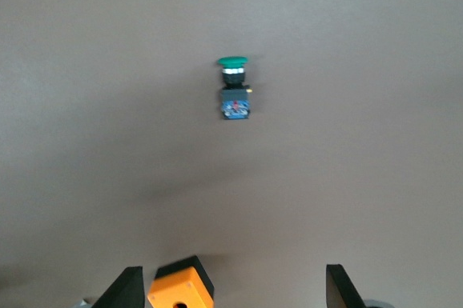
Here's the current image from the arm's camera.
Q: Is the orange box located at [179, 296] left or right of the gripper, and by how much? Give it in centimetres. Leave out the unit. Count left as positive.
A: 9.9
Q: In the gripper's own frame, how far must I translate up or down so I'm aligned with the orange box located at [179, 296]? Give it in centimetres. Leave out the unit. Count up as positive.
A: -17.8
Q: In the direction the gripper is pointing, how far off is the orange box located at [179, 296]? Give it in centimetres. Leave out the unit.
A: 27.4
